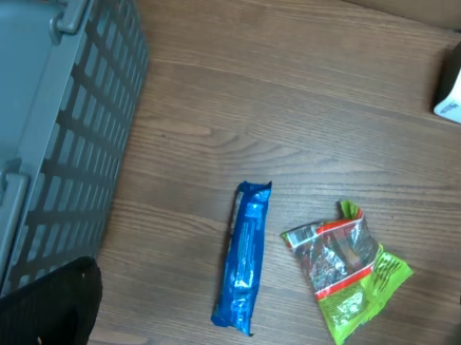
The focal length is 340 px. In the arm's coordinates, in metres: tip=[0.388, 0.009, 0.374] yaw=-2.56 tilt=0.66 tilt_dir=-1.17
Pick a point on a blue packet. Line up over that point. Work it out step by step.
Blue packet: pixel (234, 309)
Where the gripper would land: (237, 233)
Error right in the picture: about 0.000 m
Error up in the picture: about -0.091 m
Picture right, in the arm's axes = (cos(yaw), sin(yaw)) = (cos(-2.56), sin(-2.56)) = (-0.836, -0.549)
Picture up, in the arm's axes = (-sin(yaw), cos(yaw)) = (0.549, -0.836)
Move = error right * picture right + error up * picture up = 0.000 * (-0.836, -0.549) + (-0.091) * (0.549, -0.836) = (-0.050, 0.076) m
Target = tip + move = (0.388, 0.009) + (-0.050, 0.076) = (0.338, 0.085) m
Length of the move = sqrt((-0.050)^2 + 0.076^2) = 0.091 m
Lined up to begin with (within 0.02 m)? 0.091 >= 0.02, so no
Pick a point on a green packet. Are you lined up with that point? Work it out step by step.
Green packet: pixel (356, 274)
Where the gripper would land: (237, 233)
Error right in the picture: about 0.151 m
Error up in the picture: about -0.052 m
Picture right, in the arm's axes = (cos(yaw), sin(yaw)) = (cos(-2.56), sin(-2.56)) = (-0.836, -0.549)
Picture up, in the arm's axes = (-sin(yaw), cos(yaw)) = (0.549, -0.836)
Move = error right * picture right + error up * picture up = 0.151 * (-0.836, -0.549) + (-0.052) * (0.549, -0.836) = (-0.155, -0.039) m
Target = tip + move = (0.388, 0.009) + (-0.155, -0.039) = (0.233, -0.030) m
Length of the move = sqrt((-0.155)^2 + (-0.039)^2) = 0.160 m
Lined up (within 0.02 m)? 0.160 >= 0.02, so no
